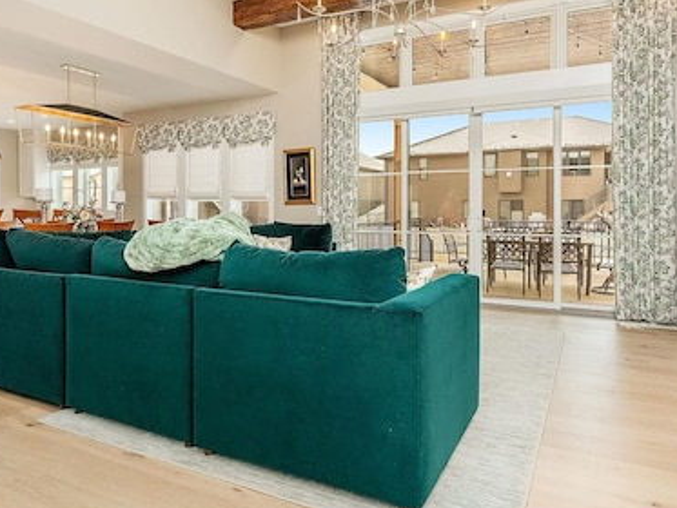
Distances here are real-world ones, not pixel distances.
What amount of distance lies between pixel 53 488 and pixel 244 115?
18.4ft

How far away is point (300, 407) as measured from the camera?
6.37 ft

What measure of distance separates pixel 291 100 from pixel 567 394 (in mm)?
5042

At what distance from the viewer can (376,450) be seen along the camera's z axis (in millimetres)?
1802

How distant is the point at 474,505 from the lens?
183 cm

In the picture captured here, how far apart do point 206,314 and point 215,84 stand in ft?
15.5

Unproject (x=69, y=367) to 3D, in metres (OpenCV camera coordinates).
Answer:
(-1.40, 0.58, 2.71)

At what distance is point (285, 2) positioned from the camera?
5.07m

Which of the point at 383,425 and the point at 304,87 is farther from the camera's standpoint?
the point at 304,87

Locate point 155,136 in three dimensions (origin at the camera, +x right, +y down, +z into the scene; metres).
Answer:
(-2.94, -1.94, 7.89)

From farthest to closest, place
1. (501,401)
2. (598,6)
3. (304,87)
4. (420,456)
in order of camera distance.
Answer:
(304,87), (598,6), (501,401), (420,456)

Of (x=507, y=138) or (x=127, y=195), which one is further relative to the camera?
(x=127, y=195)

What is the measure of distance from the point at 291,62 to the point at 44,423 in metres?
5.11

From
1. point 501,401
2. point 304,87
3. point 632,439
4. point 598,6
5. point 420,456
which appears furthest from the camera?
point 304,87

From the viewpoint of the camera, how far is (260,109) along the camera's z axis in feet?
21.9

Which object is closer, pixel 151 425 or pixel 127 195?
pixel 151 425

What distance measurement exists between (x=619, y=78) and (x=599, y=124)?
552 millimetres

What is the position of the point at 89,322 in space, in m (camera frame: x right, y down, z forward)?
(-1.25, 0.33, 2.58)

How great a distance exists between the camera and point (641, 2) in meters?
3.99

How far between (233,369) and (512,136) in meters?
4.23

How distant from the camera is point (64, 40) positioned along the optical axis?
4428mm

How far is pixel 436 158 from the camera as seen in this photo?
5575 millimetres

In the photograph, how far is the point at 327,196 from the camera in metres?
6.01
